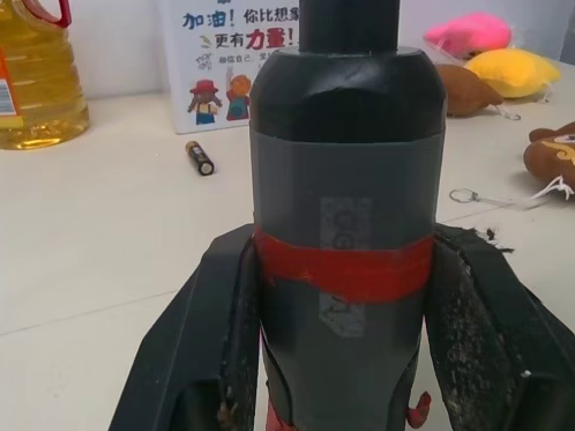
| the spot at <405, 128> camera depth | 0.070m |
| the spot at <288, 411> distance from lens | 0.096m |
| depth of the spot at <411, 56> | 0.072m |
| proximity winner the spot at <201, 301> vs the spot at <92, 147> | the spot at <201, 301> |
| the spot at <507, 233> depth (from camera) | 0.299m |
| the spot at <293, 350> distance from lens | 0.087m |
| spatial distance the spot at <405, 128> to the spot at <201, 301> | 0.041m |
